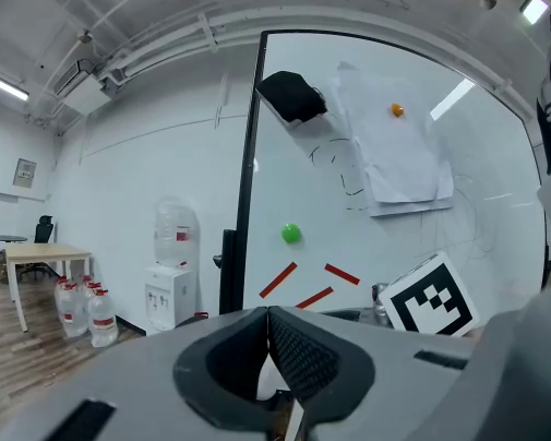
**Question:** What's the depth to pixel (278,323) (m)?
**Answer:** 0.091 m

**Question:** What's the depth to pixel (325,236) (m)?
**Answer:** 0.260 m

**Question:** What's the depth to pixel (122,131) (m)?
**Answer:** 1.485 m

